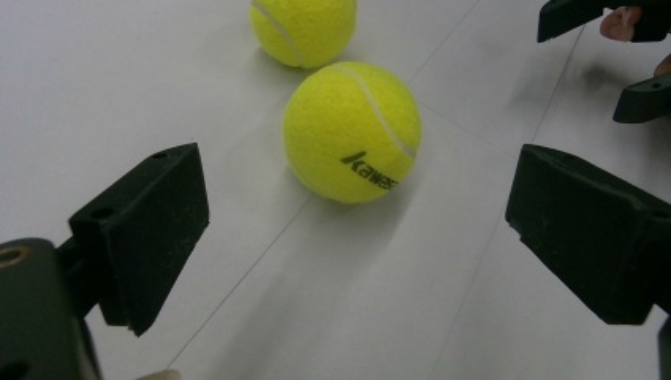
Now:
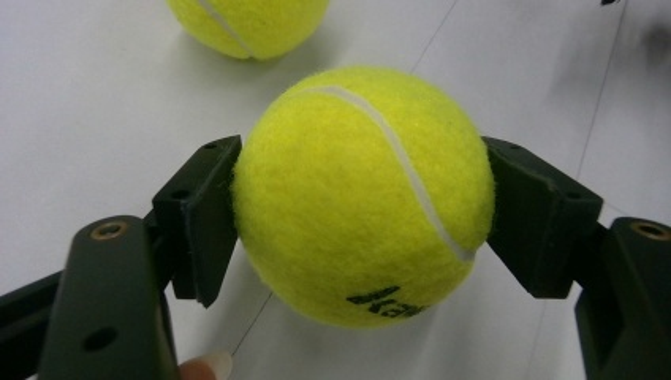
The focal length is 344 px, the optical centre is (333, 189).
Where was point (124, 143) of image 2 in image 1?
[218, 110]
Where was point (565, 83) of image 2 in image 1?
[521, 98]
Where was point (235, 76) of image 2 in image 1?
[288, 78]
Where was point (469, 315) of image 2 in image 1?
[437, 229]
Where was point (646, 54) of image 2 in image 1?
[585, 84]
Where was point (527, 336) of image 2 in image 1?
[477, 246]
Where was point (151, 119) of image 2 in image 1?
[235, 99]
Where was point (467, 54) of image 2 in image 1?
[448, 76]
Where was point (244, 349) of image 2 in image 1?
[288, 228]
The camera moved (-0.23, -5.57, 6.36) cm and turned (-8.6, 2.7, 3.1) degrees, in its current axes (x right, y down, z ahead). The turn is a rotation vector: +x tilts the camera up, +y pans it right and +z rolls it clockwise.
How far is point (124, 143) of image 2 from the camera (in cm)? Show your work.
Same point in image 1: (218, 110)
Lens distortion: small
Without the rotation = (218, 110) rotated by (8.6, -2.7, -3.1) degrees = (188, 59)
Disparity in y = 59 − 143 = -84 px
Pixels from centre = 59 − 189 = -130 px
Depth = (focal length × move down − pixels from centre × move ahead) / disparity = (344 × (-5.57) − (-130) × 6.36) / (-84) = (-1916.08 − (-826.8)) / (-84) = -1089.28 / (-84) = 13.0 cm
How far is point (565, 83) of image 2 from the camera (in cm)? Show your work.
Same point in image 1: (521, 98)
Lens distortion: small
Without the rotation = (521, 98) rotated by (8.6, -2.7, -3.1) degrees = (503, 33)
Disparity in x = 503 − 565 = -62 px
Pixels from centre = 503 − 333 = 170 px
Depth = (focal length × move right − pixels from centre × move ahead) / disparity = (344 × (-0.23) − 170 × 6.36) / (-62) = (-79.12 − 1081.2) / (-62) = -1160.32 / (-62) = 18.7 cm
